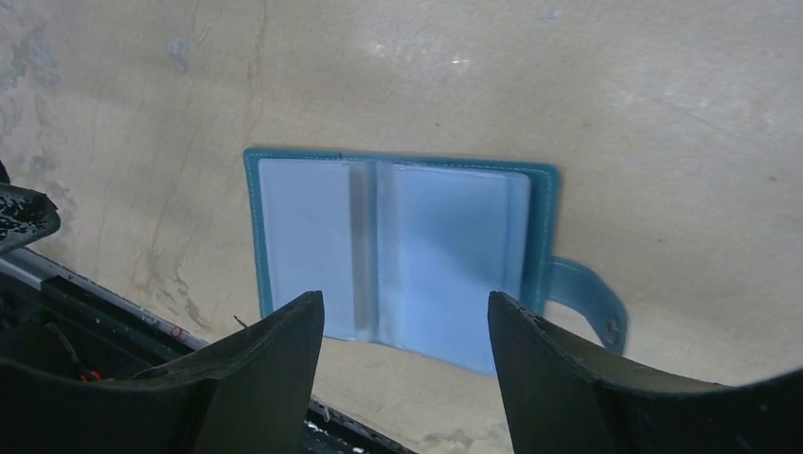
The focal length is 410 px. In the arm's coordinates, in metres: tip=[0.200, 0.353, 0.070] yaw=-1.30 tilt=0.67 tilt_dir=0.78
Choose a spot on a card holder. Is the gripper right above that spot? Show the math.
Card holder: at (405, 234)
Where the gripper would land: (441, 266)
Offset right in the picture ≈ -0.017 m
Offset up in the picture ≈ 0.014 m
Picture right, in the arm's axes = (cos(yaw), sin(yaw)) = (cos(-1.30), sin(-1.30)) = (0.267, -0.964)
Picture up, in the arm's axes = (-sin(yaw), cos(yaw)) = (0.964, 0.267)
Move = offset right * picture right + offset up * picture up = -0.017 * (0.267, -0.964) + 0.014 * (0.964, 0.267) = (0.009, 0.020) m
New position = tip + move = (0.200, 0.353) + (0.009, 0.020) = (0.209, 0.373) m
Length of the move = sqrt(0.009^2 + 0.020^2) = 0.022 m
Lined up (within 0.02 m)? 0.022 >= 0.02, so no
